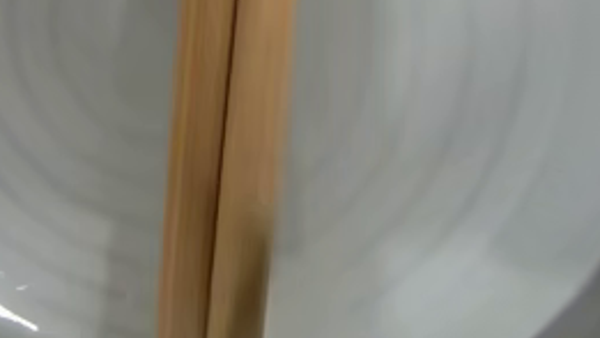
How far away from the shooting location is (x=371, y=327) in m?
0.124

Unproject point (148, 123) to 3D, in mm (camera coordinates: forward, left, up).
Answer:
(117, 24, 7)

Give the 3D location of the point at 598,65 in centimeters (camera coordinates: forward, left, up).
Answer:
(10.5, -4.2, 1.5)

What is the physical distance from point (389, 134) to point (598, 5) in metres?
0.034

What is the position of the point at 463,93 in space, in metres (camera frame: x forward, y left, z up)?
(0.109, -0.024, 0.011)

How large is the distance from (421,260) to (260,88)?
1.53 inches

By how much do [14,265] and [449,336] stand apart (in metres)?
0.075

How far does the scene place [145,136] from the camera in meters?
0.118

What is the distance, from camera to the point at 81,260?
0.420 ft

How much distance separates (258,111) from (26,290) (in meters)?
0.059

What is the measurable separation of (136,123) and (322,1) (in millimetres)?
35

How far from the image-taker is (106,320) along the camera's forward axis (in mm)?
131

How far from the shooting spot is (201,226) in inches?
4.35

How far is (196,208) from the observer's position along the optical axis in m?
0.110

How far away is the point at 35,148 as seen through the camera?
0.399 ft

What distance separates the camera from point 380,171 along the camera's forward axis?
11.5 cm

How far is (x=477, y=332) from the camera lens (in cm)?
12.2
